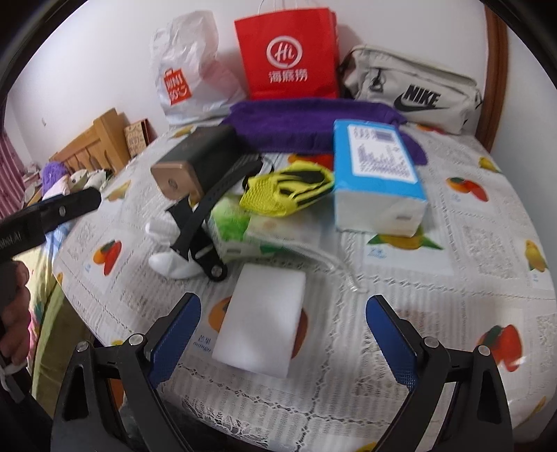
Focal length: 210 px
Let me know how far beyond the spot at pixel (368,245) the spot at pixel (411,129) sits along the viewing direction. Report lengths in mm. No need to be exact.
about 174 mm
Estimate the distance that separates the spot at pixel (392,193) and the spot at pixel (217,132). Report lengths in mm. No need to be exact.
about 247 mm
Quick check: how far is the spot at pixel (197,170) from the spot at pixel (319,383) in mm? No need to be exact.
about 259 mm
